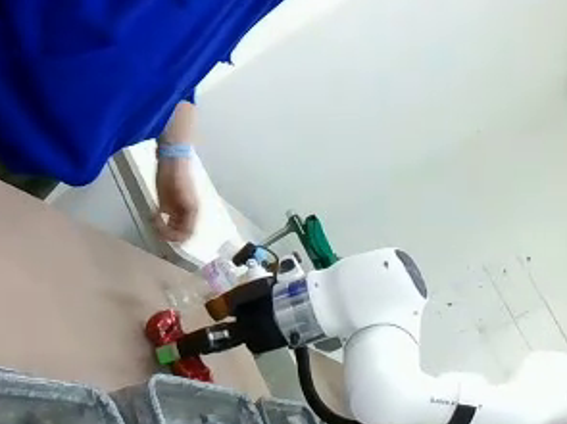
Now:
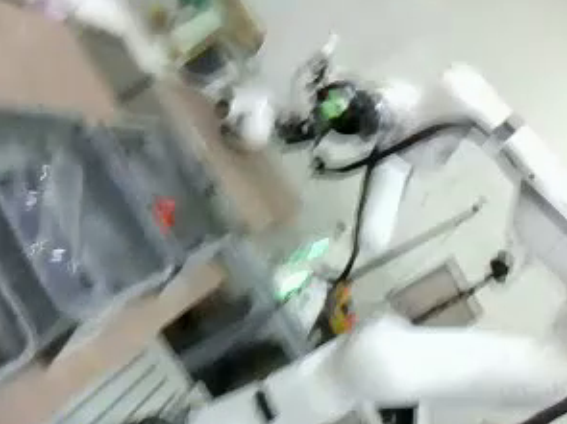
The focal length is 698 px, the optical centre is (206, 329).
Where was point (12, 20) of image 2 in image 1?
[176, 285]
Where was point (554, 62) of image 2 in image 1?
out of view
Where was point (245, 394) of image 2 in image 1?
out of view
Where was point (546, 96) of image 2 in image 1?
out of view
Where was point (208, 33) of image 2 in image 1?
hidden
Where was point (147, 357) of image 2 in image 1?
out of view
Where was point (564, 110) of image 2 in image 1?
out of view
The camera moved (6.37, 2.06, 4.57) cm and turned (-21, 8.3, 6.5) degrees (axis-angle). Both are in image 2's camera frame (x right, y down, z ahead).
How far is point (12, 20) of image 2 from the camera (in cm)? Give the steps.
Same point in image 1: (176, 285)
Lens distortion: too large to triangulate
Depth ~ 101.8 cm
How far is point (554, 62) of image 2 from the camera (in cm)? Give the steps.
Same point in image 1: out of view, so can't triangulate
Depth ~ 307.0 cm
